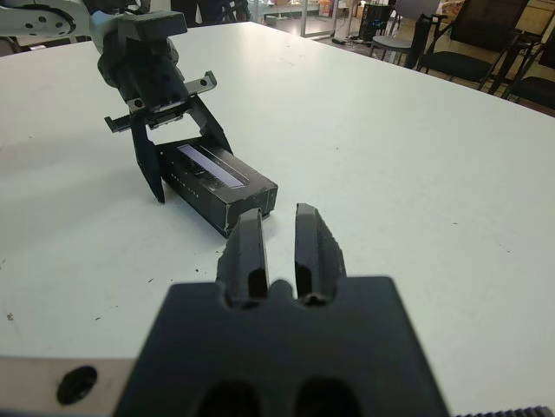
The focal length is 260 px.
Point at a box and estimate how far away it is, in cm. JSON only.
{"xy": [214, 182], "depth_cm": 21.2}
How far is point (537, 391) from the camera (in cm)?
14.1
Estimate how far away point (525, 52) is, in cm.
174.1
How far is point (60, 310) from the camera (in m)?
0.163
